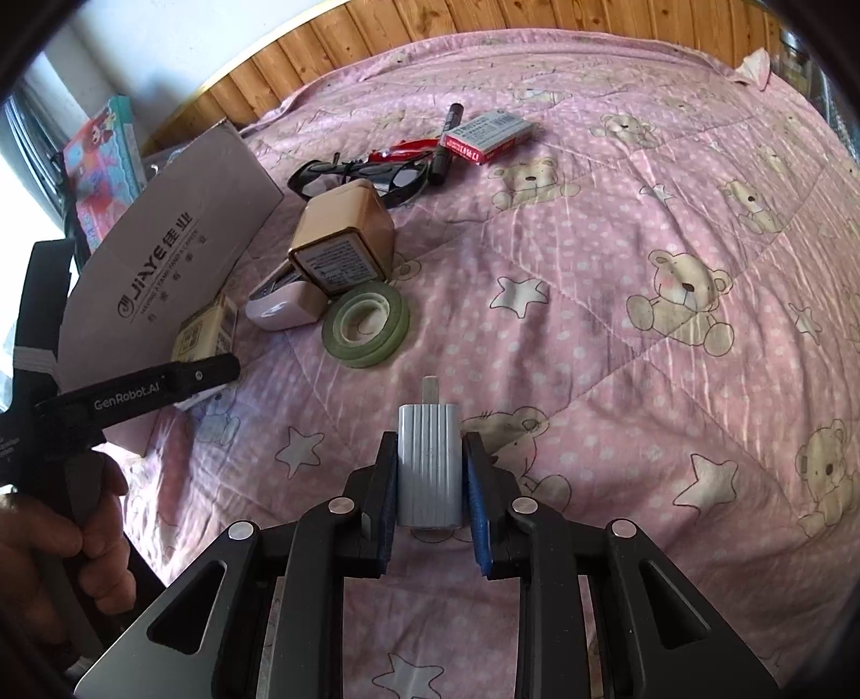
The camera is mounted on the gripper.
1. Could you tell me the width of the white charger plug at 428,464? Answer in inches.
Something like 0.8 inches.
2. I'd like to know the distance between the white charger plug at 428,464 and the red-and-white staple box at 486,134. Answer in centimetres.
About 23.2 centimetres, straight-line.
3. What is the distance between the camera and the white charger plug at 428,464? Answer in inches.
4.0 inches.
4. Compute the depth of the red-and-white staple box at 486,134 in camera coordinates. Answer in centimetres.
I'd say 20.6 centimetres.
